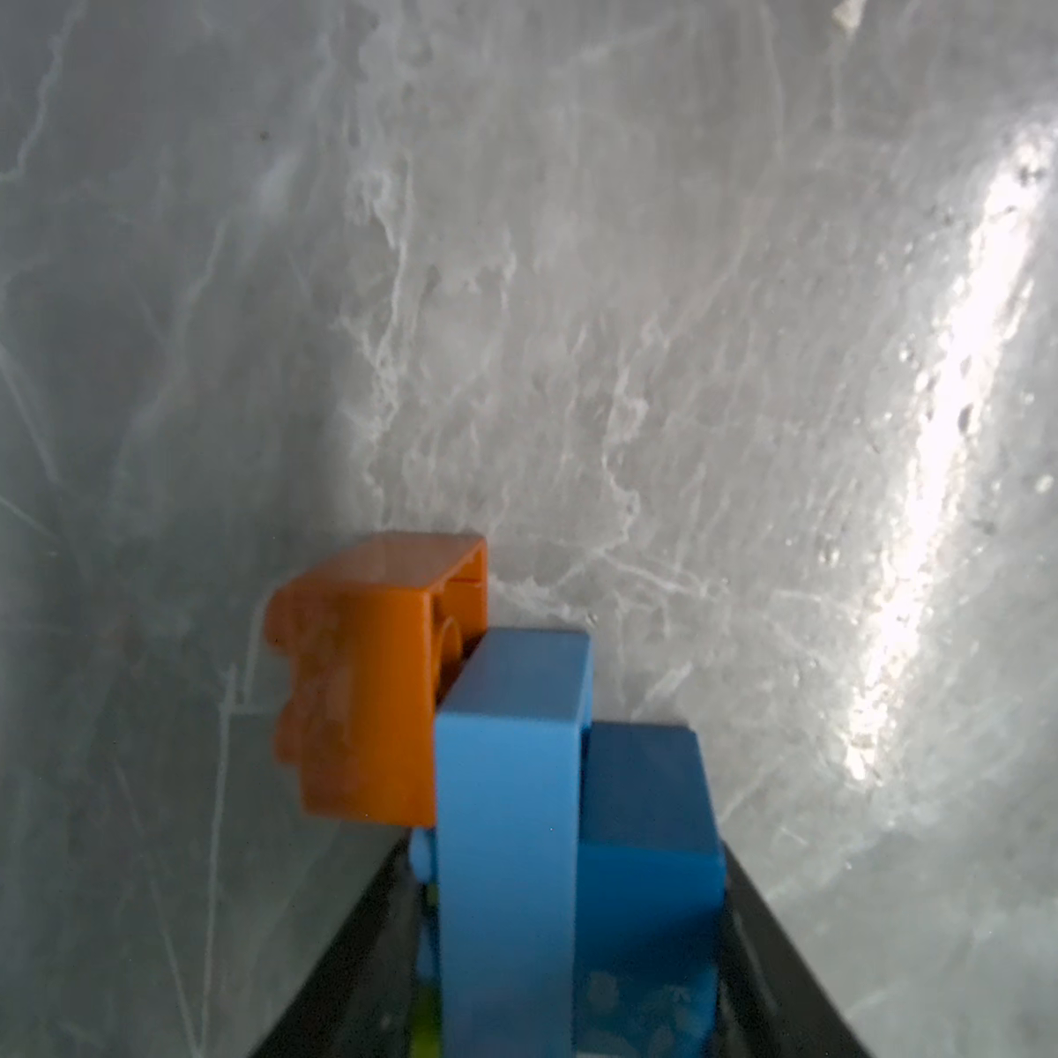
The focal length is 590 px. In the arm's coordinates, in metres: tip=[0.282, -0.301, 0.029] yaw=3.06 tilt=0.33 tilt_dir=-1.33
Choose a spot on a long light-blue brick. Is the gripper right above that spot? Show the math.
Long light-blue brick: pixel (512, 826)
Spot straight below the gripper: (571, 866)
Error right in the picture ≈ -0.006 m
Error up in the picture ≈ 0.019 m
Picture right, in the arm's axes = (cos(yaw), sin(yaw)) = (cos(3.06), sin(3.06)) = (-0.997, 0.082)
Picture up, in the arm's axes = (-sin(yaw), cos(yaw)) = (-0.082, -0.997)
Move = error right × picture right + error up × picture up = -0.006 × (-0.997, 0.082) + 0.019 × (-0.082, -0.997) = (0.004, -0.019) m
New position = tip + move = (0.282, -0.301) + (0.004, -0.019) = (0.286, -0.320) m
Length of the move = √(0.004² + (-0.019)²) = 0.019 m
Lined up (within 0.02 m)? 0.019 < 0.02, so yes
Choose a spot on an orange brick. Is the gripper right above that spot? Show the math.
Orange brick: pixel (367, 676)
Spot straight below the gripper: (571, 866)
Error right in the picture ≈ -0.027 m
Error up in the picture ≈ 0.034 m
Picture right, in the arm's axes = (cos(yaw), sin(yaw)) = (cos(3.06), sin(3.06)) = (-0.997, 0.082)
Picture up, in the arm's axes = (-sin(yaw), cos(yaw)) = (-0.082, -0.997)
Move = error right × picture right + error up × picture up = -0.027 × (-0.997, 0.082) + 0.034 × (-0.082, -0.997) = (0.024, -0.036) m
New position = tip + move = (0.282, -0.301) + (0.024, -0.036) = (0.306, -0.337) m
Length of the move = √(0.024² + (-0.036)²) = 0.043 m
Lined up (within 0.02 m)? 0.043 ≥ 0.02, so no
